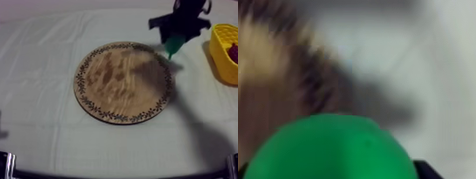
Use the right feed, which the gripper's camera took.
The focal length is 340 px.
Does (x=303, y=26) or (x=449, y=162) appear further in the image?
(x=449, y=162)

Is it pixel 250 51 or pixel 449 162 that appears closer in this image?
pixel 250 51

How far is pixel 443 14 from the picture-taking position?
259mm

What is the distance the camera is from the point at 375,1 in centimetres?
25.5

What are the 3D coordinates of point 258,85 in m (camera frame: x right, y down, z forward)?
(-0.074, -0.004, 0.249)

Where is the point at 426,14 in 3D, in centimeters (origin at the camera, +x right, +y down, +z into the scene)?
(5.5, -5.9, 25.8)

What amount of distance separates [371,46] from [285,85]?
0.071 metres

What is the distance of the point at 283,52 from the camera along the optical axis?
0.801 ft

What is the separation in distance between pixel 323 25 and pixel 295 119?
7.4 centimetres

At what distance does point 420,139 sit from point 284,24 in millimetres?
138

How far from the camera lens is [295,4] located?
25.1 cm

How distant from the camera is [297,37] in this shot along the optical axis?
24.2 cm

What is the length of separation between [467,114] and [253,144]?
17.4 centimetres

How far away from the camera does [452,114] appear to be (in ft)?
0.876

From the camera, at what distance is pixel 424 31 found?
0.852 ft

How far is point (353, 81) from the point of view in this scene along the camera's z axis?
25.9 cm

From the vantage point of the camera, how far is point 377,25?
10.11 inches

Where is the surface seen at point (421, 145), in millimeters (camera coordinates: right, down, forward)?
(52, 45, 267)

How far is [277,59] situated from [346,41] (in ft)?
0.176
